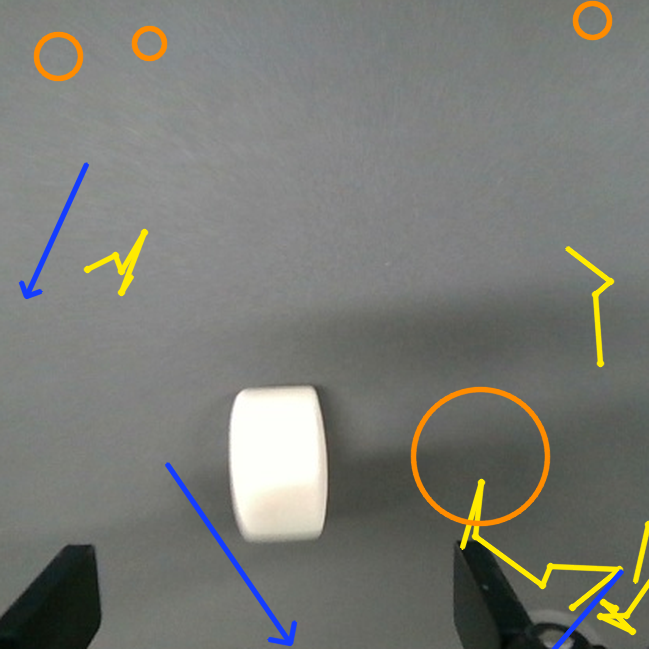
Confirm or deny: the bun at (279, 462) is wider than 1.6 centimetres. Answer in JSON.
{"result": true}
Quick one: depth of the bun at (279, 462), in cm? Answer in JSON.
{"result_cm": 23.0}
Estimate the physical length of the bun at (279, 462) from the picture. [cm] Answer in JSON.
{"result_cm": 6.1}
